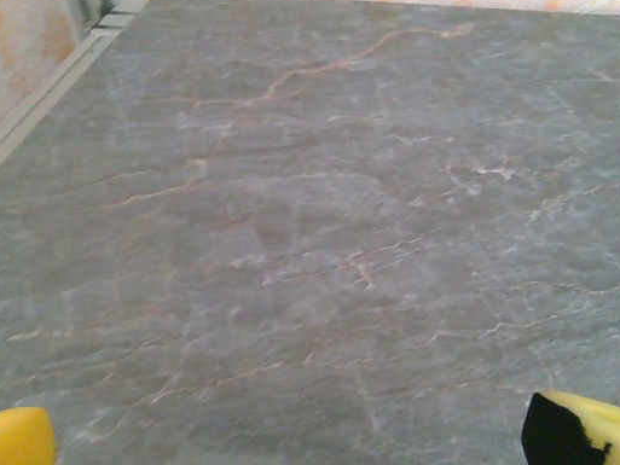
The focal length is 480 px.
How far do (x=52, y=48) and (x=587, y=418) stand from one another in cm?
50.7

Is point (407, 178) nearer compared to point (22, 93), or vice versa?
point (407, 178)

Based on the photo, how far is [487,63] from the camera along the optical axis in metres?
0.356

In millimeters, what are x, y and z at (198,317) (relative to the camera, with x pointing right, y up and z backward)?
(-50, -38, -210)

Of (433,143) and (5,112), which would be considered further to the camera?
(5,112)

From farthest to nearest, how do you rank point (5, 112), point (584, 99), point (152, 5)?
point (152, 5)
point (5, 112)
point (584, 99)

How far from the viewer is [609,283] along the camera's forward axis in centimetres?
22.5

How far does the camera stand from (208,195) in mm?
263

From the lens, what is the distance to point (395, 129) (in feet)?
0.991

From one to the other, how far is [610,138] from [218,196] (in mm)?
238

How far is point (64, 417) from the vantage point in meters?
0.179

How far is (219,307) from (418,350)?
0.292 ft

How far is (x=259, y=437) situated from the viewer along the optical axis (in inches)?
6.90

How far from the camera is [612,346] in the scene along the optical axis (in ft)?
0.667

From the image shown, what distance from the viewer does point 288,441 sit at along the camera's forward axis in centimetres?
17.5

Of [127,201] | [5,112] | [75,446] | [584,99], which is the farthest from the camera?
[5,112]

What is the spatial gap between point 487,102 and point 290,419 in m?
0.246

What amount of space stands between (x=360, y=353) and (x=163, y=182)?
5.87 inches

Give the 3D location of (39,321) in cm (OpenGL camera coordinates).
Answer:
(-12.3, -4.1, -20.7)

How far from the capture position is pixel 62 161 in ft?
0.926

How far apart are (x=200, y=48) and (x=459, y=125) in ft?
0.685

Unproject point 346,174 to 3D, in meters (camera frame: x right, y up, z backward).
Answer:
(0.020, 0.033, -0.275)

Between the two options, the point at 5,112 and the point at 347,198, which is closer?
the point at 347,198
